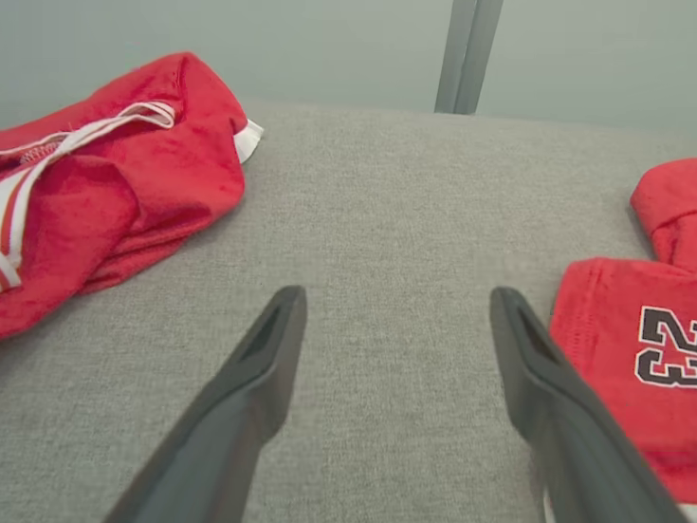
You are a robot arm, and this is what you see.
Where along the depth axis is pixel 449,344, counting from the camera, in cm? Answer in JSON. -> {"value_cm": 22.1}
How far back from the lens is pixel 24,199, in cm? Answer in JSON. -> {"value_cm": 21.1}
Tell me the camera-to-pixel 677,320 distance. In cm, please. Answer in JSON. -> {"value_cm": 19.9}
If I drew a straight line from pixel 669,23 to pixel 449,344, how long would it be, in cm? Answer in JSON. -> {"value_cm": 75.0}
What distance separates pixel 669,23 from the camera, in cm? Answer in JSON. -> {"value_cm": 67.4}
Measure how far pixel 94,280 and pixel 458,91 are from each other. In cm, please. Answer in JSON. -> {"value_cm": 65.5}
